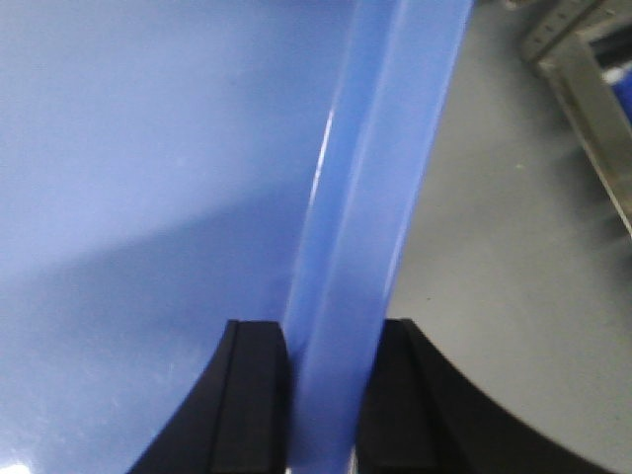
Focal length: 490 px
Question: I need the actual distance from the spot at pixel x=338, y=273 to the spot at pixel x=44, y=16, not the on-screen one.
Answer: ~13.9 cm

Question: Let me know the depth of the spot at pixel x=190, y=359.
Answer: ~15.6 cm

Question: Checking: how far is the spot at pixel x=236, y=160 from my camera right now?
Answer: ~15.7 cm

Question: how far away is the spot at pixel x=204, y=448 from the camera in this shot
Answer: ~6.9 cm

